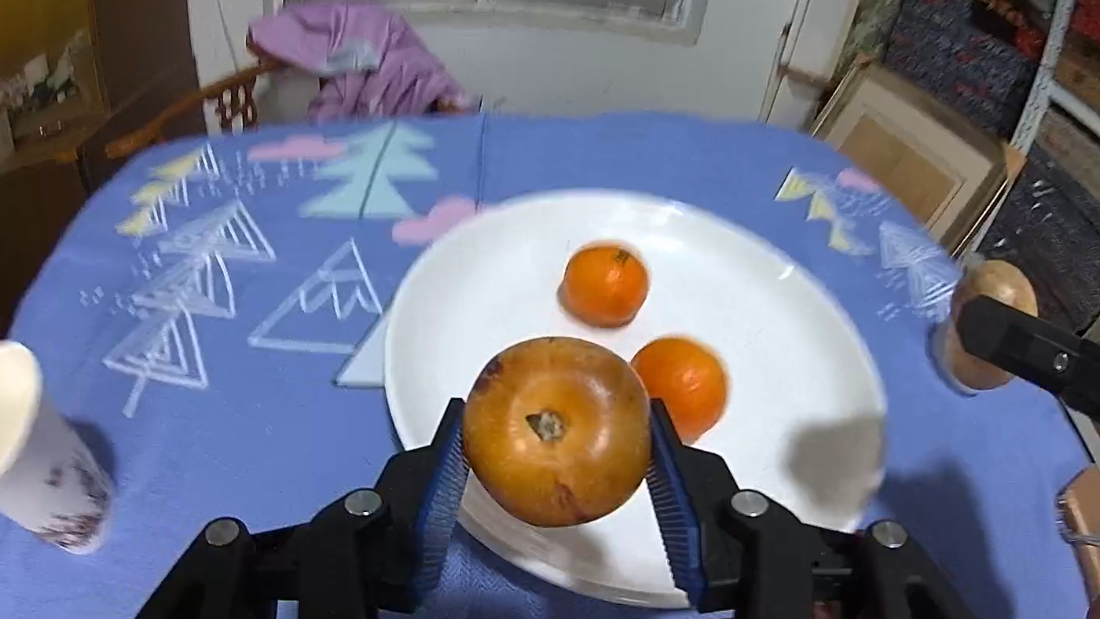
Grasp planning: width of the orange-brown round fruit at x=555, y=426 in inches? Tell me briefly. Approximately 1.6 inches.
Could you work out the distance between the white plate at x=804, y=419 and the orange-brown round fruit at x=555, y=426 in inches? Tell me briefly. Around 7.8 inches, point to point.
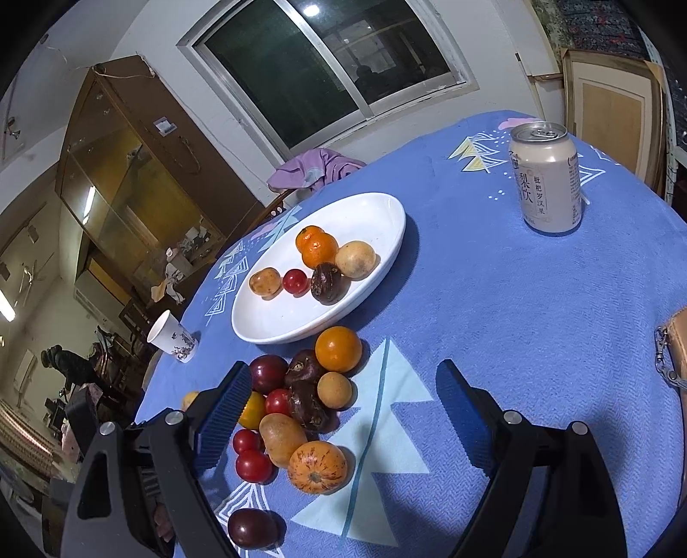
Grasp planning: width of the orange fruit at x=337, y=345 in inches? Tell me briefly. Approximately 1.5 inches.
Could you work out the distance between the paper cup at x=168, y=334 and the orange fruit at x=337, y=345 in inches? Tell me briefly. Around 13.7 inches, point to point.
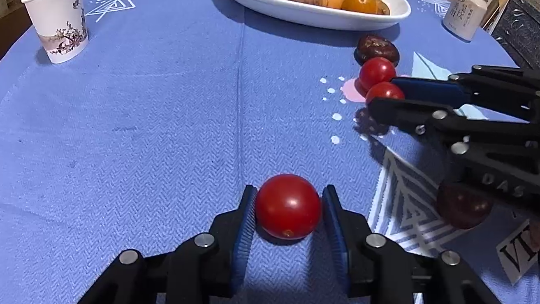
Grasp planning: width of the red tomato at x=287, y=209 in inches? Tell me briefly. Approximately 1.1 inches.
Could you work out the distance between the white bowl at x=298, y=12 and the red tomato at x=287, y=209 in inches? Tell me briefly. Around 6.9 inches, point to point.
